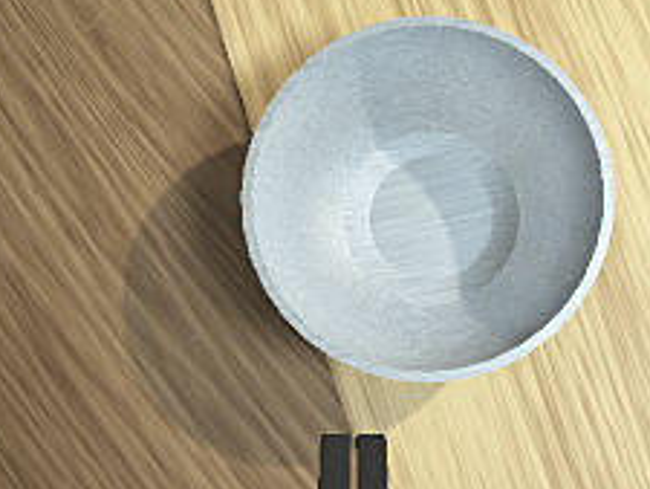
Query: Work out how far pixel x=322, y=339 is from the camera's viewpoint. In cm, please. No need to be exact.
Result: 26 cm
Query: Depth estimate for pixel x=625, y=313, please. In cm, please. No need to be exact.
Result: 29 cm
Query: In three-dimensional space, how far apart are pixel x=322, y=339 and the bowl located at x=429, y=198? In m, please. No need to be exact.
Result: 0.07 m
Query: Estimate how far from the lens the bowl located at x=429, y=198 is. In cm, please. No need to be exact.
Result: 30 cm
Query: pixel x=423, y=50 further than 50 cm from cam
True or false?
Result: false
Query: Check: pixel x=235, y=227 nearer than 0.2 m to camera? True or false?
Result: false
